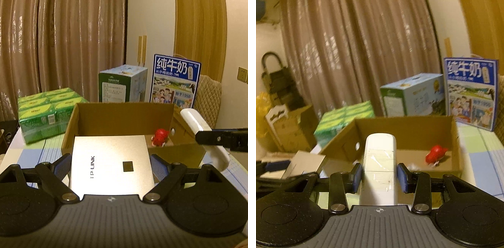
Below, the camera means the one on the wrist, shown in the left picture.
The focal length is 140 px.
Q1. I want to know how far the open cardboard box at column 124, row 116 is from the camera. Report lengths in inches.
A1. The distance from the camera to the open cardboard box at column 124, row 116 is 18.1 in.

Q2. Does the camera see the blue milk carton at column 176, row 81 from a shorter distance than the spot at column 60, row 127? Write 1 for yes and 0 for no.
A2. 0

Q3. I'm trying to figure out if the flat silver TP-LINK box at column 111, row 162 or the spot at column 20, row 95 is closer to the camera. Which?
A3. Checking the flat silver TP-LINK box at column 111, row 162 against the spot at column 20, row 95, the one with less depth is the flat silver TP-LINK box at column 111, row 162.

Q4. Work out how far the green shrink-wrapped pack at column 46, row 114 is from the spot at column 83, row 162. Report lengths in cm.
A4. The spot at column 83, row 162 lies at a distance from the green shrink-wrapped pack at column 46, row 114 of about 34.8 cm.

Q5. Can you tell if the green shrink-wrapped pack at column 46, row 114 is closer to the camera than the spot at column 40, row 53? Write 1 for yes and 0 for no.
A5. 1

